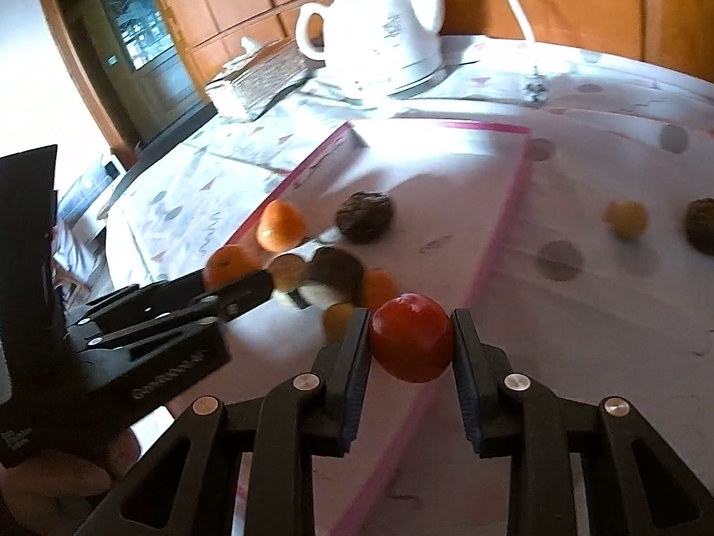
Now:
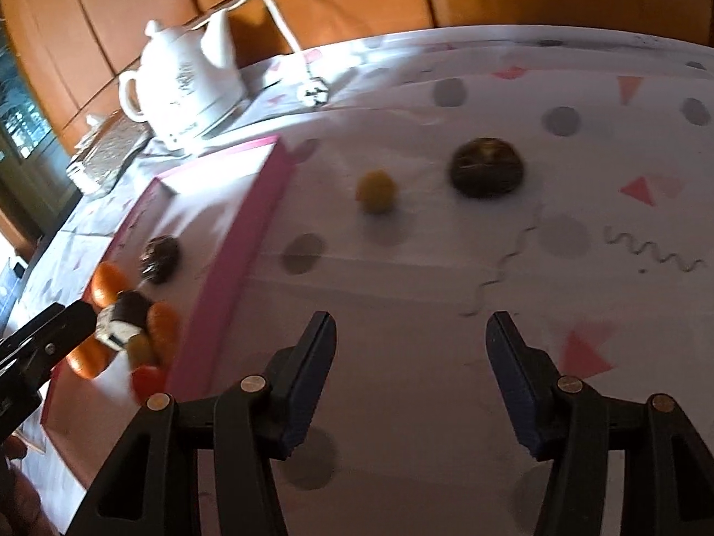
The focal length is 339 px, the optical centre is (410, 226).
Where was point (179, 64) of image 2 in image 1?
[388, 13]
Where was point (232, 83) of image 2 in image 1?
[434, 48]
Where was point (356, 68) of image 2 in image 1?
[568, 76]
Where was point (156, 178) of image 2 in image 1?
[346, 123]
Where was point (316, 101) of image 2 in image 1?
[535, 98]
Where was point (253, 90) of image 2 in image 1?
[449, 62]
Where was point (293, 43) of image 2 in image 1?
[527, 32]
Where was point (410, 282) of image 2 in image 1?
[656, 314]
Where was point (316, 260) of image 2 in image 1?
[576, 272]
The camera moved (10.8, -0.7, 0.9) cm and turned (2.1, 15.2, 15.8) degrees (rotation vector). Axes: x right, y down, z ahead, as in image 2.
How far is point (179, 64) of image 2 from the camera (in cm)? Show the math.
In image 1: (388, 13)
Lens distortion: too large to triangulate
Depth by eye ≈ 31.5 cm
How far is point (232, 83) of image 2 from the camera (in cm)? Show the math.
In image 1: (434, 48)
Lens distortion: too large to triangulate
Depth by eye ≈ 38.8 cm
